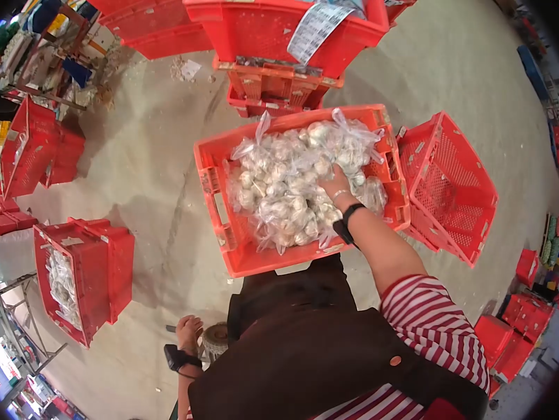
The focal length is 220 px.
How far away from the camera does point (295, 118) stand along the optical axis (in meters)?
0.581

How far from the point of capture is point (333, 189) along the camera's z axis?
0.523 meters

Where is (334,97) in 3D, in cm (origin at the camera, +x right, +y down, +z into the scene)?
(34.8, -69.0, 116.2)

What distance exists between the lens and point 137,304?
3.710ft

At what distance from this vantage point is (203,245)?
117.0cm

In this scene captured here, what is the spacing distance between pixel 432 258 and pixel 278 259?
50.52 inches

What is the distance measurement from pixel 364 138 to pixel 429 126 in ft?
1.139

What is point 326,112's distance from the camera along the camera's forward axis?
58.4cm

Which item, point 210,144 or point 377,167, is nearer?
point 210,144

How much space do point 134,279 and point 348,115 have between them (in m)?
1.491

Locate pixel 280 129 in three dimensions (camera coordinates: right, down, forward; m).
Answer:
(0.006, -0.250, 0.638)

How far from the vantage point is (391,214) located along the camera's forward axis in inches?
26.45

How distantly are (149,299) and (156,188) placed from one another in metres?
0.730

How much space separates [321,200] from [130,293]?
1.352m

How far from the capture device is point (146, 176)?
1088 mm

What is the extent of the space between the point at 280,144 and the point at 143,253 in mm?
1085

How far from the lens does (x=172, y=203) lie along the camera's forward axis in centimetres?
111.4

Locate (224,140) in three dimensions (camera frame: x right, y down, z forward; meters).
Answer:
(-0.162, -0.206, 0.603)

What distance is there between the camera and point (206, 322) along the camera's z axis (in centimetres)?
119.8
